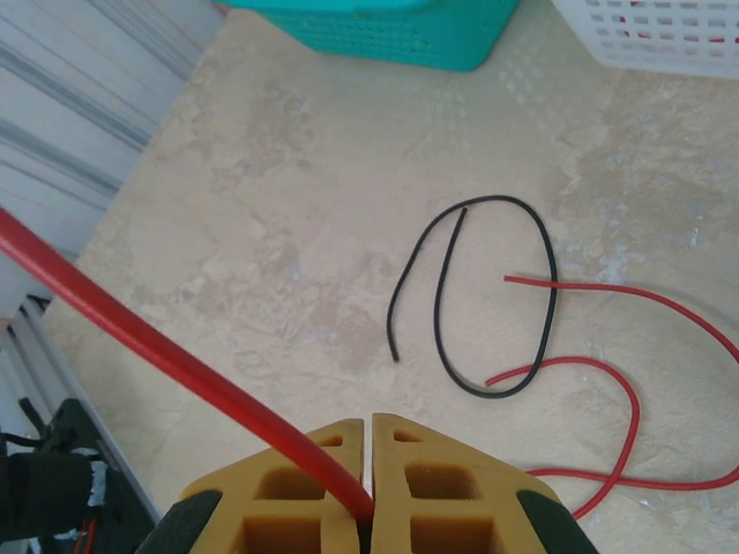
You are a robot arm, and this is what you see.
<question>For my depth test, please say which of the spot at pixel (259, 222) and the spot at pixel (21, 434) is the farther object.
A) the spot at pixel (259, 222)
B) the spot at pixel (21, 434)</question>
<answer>B</answer>
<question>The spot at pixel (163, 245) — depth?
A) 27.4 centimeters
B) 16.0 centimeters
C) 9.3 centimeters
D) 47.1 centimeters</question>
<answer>D</answer>
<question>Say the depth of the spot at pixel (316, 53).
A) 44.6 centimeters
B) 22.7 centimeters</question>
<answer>A</answer>
